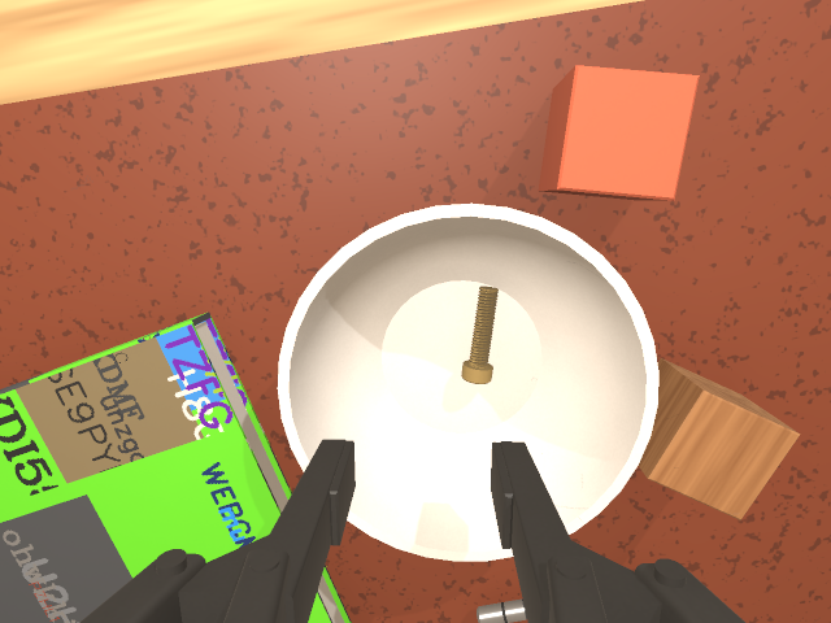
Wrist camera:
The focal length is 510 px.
Before approaching the bolt, the arm must first move 2 cm to the right and 2 cm up.
Before approaching the cube at (617, 133), the arm must first move 5 cm to the right and 8 cm up.
Before approaching the point at (181, 386), the arm must first move 8 cm to the left and 1 cm up.
Before approaching the book, the arm must first move 10 cm to the left and 2 cm down.
Before approaching the cube at (712, 441), the arm must first move 8 cm to the right and 0 cm up.
Before approaching the point at (644, 348), the arm must first move 5 cm to the right and 3 cm up.
With the gripper as reference, the point at (625, 434) sits to the right.
